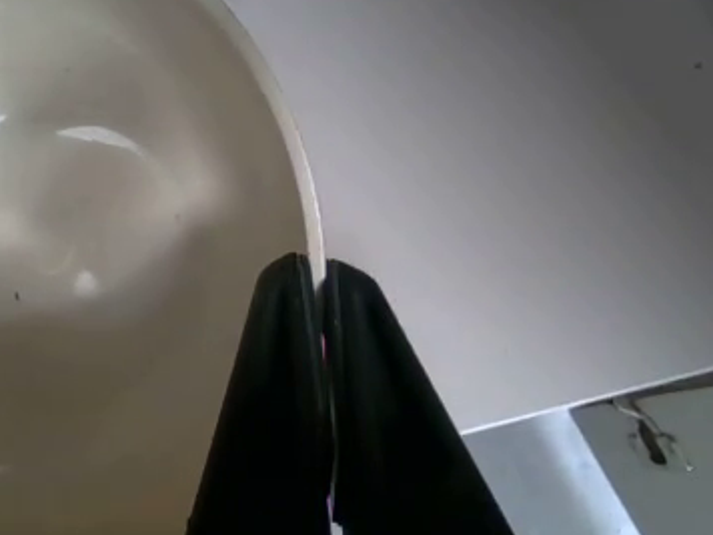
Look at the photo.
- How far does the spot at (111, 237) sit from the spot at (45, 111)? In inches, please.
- ~1.6 inches.
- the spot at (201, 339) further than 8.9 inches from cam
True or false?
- False.
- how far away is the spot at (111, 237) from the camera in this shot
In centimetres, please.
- ~18.3 centimetres.
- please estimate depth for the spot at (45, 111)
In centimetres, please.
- ~17.7 centimetres.
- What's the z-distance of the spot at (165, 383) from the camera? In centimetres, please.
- ~17.2 centimetres.
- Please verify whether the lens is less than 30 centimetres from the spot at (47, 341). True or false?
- True.
